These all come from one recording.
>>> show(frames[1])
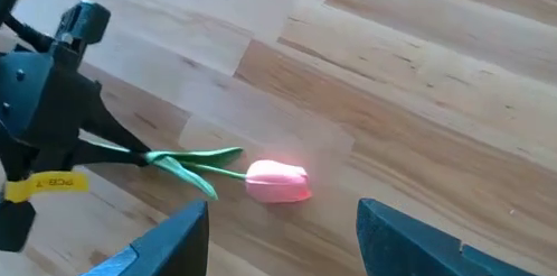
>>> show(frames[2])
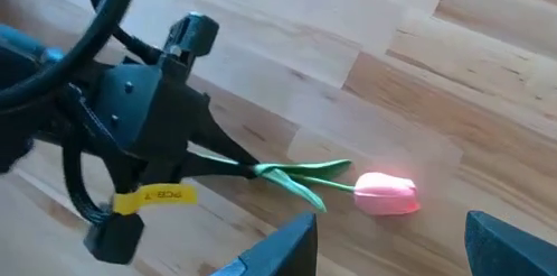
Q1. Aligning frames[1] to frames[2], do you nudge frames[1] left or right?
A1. Right

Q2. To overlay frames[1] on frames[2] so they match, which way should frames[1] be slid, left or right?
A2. Right

